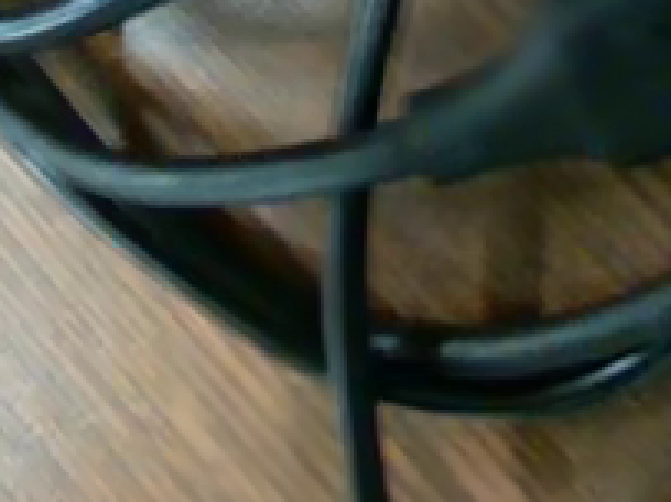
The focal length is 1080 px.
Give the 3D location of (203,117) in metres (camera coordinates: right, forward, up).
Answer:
(-0.012, 0.101, 0.012)

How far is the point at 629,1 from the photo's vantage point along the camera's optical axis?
0.068 m

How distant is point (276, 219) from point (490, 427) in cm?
2.7

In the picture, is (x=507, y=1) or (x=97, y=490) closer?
(x=507, y=1)

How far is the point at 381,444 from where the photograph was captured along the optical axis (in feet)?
0.305

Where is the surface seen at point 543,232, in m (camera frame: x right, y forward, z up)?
(0.017, 0.084, 0.001)

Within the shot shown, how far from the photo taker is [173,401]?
0.111m

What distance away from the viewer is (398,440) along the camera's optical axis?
0.096m

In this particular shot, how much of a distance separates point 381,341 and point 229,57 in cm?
2.9

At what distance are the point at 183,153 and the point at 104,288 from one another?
0.062 feet

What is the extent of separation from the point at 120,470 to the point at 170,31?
0.158ft

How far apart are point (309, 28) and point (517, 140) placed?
26mm

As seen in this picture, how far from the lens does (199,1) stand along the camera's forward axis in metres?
0.098

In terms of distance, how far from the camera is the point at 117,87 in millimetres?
105

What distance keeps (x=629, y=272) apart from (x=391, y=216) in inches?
0.83

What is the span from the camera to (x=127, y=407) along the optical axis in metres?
0.115

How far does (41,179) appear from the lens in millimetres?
113

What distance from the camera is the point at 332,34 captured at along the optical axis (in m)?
0.091

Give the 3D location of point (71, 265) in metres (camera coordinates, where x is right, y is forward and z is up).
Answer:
(-0.028, 0.114, -0.002)
